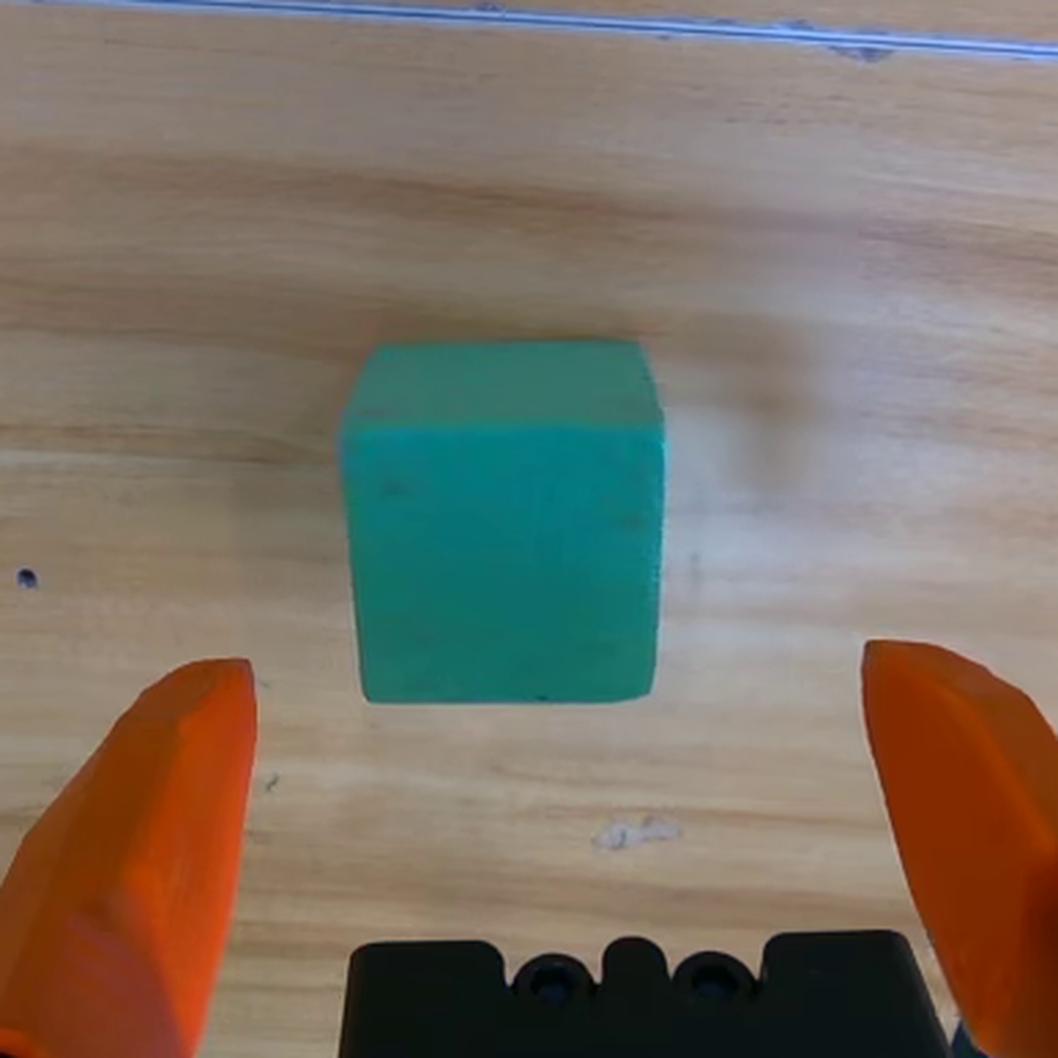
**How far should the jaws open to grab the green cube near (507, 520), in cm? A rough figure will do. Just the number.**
4

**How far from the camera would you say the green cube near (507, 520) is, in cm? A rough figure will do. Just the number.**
14

